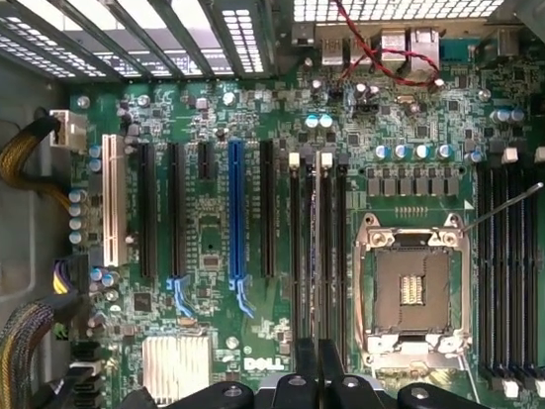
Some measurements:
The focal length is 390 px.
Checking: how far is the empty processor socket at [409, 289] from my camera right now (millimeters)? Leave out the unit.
258
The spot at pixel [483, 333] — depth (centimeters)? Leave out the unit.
25.2
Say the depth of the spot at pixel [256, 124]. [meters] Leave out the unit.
0.264
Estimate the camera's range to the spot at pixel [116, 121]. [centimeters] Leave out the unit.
26.9
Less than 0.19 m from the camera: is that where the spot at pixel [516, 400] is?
No.
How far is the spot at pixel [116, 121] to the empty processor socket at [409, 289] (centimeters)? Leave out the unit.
23.0
